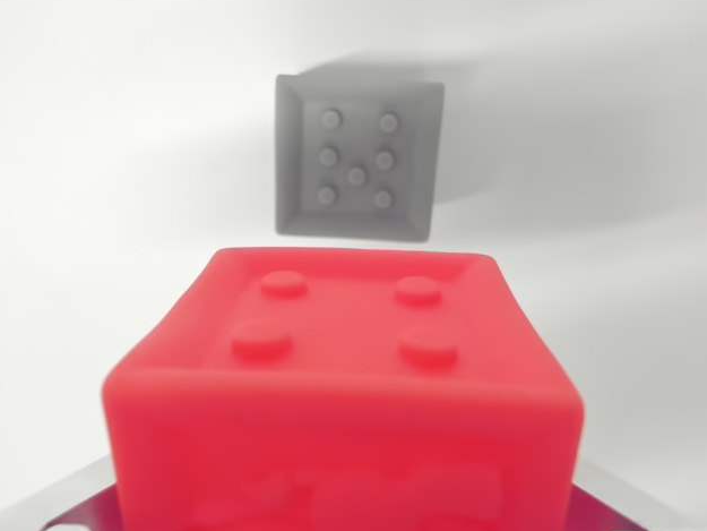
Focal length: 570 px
Prompt: Estimate, in the real 3D scene, the distance from pixel <449, 173> to pixel <679, 147>.
Response: It's about 98mm.

Prompt: Find the distance between pixel <53, 41> and the camera.
Response: The camera is 237mm from pixel <53, 41>.

Prompt: Answer this for the image: pixel <329, 211> closer to the camera than pixel <679, 147>? Write 1 for yes and 0 for no.
Response: 1

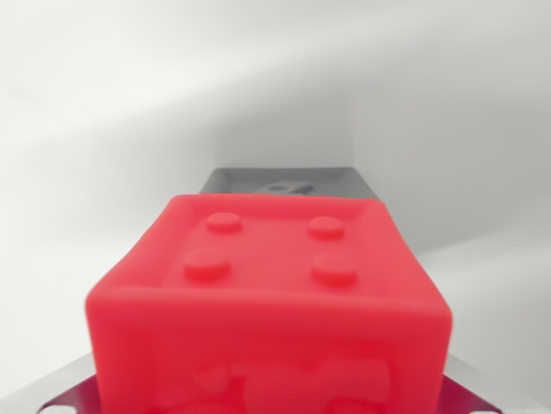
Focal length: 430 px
Prompt: Estimate, in the real 3D scene, the distance from pixel <491, 93> to pixel <114, 147>.
Response: It's about 141mm.

Prompt: Find the distance between pixel <323, 227> and the camera.
Response: The camera is 90mm from pixel <323, 227>.

Prompt: Answer this for the image: pixel <114, 147> closer to the camera than pixel <168, 304>? Write 1 for yes and 0 for no.
Response: 0

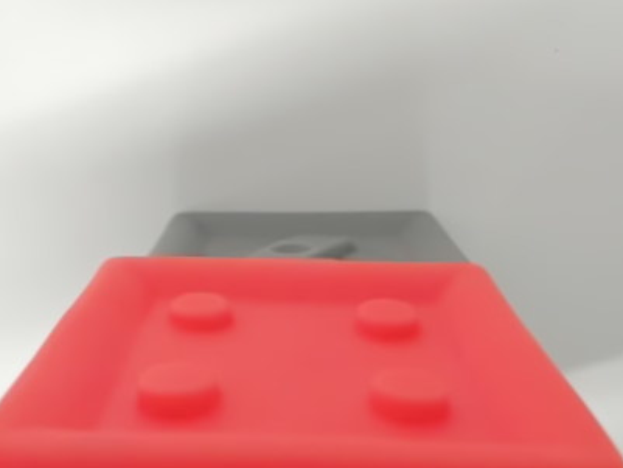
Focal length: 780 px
Prompt: Estimate, in the real 3D scene, the distance from pixel <210, 212> to pixel <101, 299>.
Response: It's about 66mm.

Prompt: Find the distance between pixel <426, 394> and the camera.
Response: The camera is 80mm from pixel <426, 394>.

